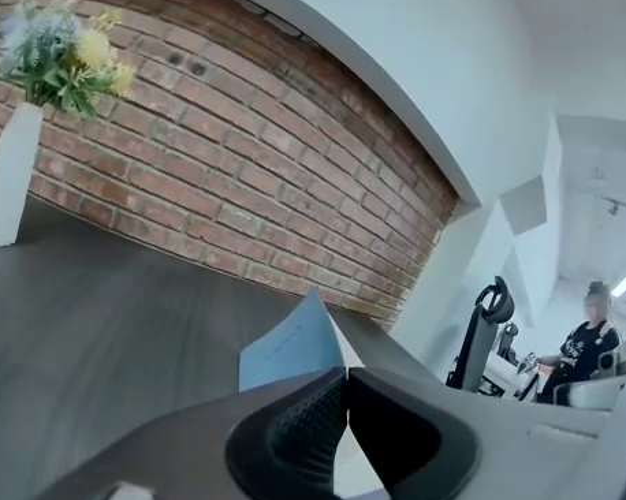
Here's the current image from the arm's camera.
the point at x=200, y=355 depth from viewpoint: 24 centimetres.
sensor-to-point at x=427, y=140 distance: 58 centimetres.
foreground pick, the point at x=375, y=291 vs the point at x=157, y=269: The point at x=157, y=269.
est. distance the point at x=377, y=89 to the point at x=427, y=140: 23 centimetres.
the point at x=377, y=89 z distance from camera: 50 centimetres.
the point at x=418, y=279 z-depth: 87 centimetres.
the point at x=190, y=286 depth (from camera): 40 centimetres.
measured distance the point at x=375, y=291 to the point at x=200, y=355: 67 centimetres.
